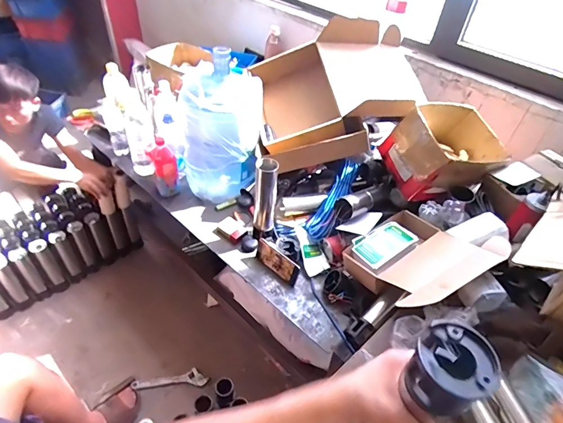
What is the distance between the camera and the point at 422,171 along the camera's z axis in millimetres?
1156

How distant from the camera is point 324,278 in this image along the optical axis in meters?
1.15

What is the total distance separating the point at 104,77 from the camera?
4.922 feet

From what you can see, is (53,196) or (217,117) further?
(53,196)

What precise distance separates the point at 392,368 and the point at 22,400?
3.654 ft

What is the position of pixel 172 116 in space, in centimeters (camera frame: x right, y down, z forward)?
(-38.8, -33.8, 135.8)

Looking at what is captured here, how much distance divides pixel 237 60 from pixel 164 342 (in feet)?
4.99

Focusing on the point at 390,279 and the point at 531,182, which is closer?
the point at 390,279

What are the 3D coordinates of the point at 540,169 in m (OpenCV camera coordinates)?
(0.844, -0.137, 1.241)

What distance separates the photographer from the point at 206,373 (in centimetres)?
152.0

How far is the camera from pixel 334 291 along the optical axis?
42.49 inches

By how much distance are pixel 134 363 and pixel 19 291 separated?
0.67m

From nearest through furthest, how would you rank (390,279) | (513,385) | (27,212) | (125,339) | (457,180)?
1. (513,385)
2. (390,279)
3. (457,180)
4. (125,339)
5. (27,212)

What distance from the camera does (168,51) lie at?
1995 millimetres

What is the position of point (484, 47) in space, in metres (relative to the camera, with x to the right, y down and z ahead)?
(0.816, -0.658, 1.533)

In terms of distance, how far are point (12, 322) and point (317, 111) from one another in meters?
1.56

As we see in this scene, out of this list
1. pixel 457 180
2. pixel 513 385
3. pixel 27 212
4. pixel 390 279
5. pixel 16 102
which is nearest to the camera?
pixel 513 385

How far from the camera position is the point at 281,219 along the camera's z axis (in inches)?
50.58

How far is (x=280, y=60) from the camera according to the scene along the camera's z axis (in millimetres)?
1453

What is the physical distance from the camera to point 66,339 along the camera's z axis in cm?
158.0

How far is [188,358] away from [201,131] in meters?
0.92

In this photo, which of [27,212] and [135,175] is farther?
[27,212]

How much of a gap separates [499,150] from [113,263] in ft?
5.49
